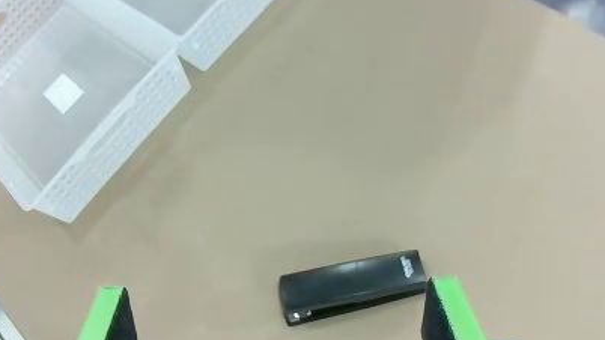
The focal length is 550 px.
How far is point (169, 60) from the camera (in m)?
0.511
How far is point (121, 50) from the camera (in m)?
0.621
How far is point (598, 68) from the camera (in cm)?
47.2
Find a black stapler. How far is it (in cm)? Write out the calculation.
Location: (354, 288)
Endpoints: (281, 302), (423, 270)
Size in pixels = √((423 − 281)² + (302 − 270)²) = 146 px
Actual size ≈ 11.3 cm
Distance = focal length × actual size ÷ size in pixels = 550 × 11.3 ÷ 146 = 42.6 cm
